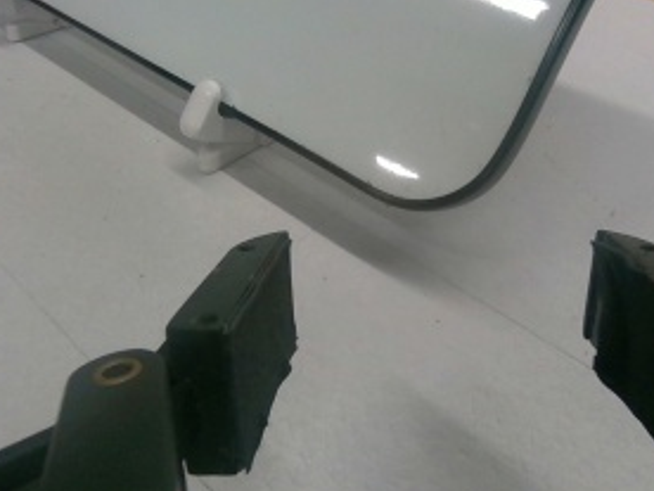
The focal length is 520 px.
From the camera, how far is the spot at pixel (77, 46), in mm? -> around 298 mm
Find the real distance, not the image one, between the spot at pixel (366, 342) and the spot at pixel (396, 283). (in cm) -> around 2.5 cm
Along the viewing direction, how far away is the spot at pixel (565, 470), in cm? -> around 12.8 cm
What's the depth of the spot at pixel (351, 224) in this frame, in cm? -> around 19.4 cm
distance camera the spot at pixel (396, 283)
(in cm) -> around 17.4 cm
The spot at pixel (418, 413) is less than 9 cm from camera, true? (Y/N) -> N
